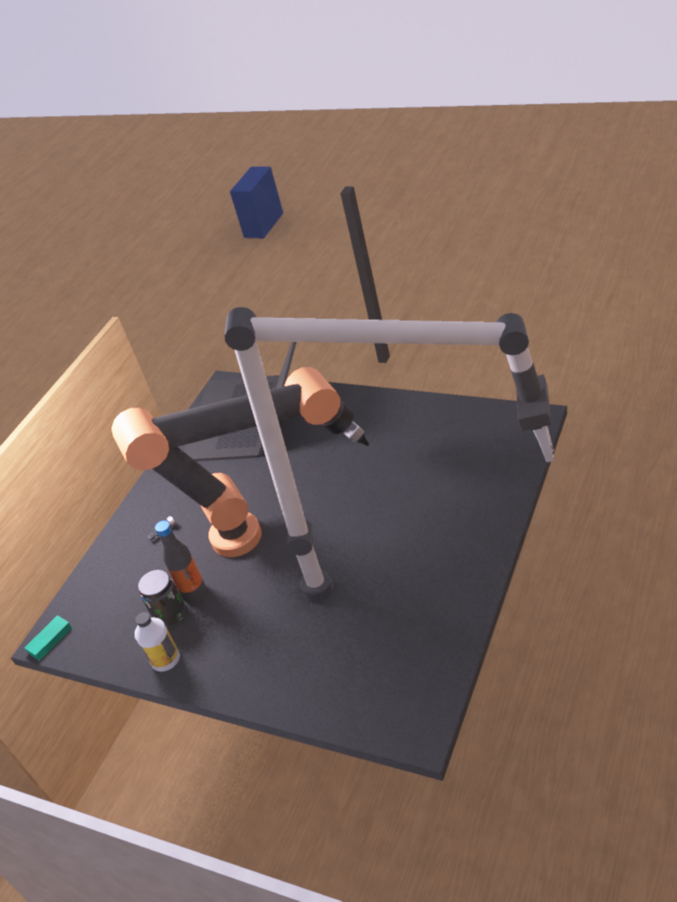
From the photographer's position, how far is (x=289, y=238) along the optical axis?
521.9 centimetres

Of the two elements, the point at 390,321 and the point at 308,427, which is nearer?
the point at 390,321

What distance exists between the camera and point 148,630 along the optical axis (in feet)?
6.604

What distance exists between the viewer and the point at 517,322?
1.718 meters

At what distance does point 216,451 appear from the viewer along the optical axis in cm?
256.1

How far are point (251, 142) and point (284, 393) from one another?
4495 mm

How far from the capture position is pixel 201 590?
2.199 metres

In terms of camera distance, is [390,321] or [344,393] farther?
[344,393]

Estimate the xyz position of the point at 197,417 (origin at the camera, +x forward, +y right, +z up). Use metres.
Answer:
(2.057, -0.300, 0.070)

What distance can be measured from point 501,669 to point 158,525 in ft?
4.567

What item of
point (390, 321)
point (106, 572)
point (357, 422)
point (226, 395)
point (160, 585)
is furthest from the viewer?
point (226, 395)

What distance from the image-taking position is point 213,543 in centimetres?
228.5

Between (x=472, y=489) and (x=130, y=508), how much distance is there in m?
0.875

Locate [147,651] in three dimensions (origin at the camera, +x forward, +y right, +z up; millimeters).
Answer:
(2037, -401, -422)

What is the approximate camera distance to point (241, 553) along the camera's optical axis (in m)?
2.278

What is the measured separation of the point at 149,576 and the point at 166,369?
2.544 metres

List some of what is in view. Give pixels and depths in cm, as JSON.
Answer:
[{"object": "jar", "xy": [161, 597], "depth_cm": 210.8}, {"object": "bottle", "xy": [156, 642], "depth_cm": 202.2}]

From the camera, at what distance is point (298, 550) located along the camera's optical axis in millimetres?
2026
